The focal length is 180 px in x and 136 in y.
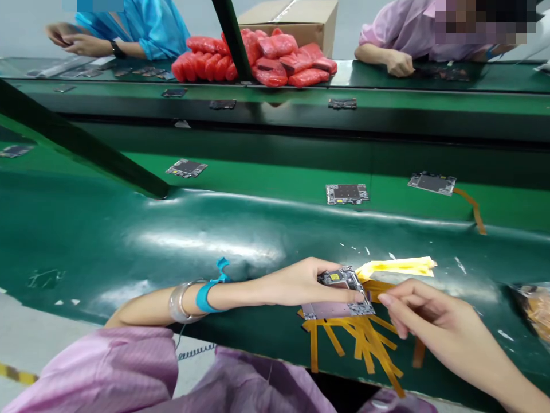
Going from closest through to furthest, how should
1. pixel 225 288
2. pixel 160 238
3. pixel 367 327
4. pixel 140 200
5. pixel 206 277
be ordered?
pixel 225 288, pixel 367 327, pixel 206 277, pixel 160 238, pixel 140 200

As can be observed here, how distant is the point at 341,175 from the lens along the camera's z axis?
42.5cm

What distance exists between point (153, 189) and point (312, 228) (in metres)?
0.365

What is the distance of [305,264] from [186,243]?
0.277 m

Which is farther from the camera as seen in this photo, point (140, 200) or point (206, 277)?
point (140, 200)

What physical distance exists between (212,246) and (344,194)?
31.9 centimetres

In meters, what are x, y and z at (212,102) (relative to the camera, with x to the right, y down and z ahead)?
(-0.221, -0.502, 0.679)

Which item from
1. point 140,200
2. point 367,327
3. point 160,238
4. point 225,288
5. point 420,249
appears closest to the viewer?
point 225,288

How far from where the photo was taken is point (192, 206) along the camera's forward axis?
437mm

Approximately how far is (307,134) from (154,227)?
1.670ft

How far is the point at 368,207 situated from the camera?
361 millimetres

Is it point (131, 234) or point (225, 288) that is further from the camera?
point (131, 234)

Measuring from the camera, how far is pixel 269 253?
347 millimetres

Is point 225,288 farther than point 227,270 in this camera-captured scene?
No

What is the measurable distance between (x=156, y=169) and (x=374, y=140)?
0.619 metres

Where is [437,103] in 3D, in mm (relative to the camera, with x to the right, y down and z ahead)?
(558, -470, 544)

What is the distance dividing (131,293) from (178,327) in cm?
13.4

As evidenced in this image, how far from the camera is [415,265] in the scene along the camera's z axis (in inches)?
11.39

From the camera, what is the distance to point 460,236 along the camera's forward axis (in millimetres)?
300

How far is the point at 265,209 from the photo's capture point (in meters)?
0.400

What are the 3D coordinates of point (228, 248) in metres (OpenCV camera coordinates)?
(-0.090, 0.112, 0.374)

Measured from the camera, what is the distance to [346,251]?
326 millimetres

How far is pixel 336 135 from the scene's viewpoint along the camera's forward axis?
1.659 feet
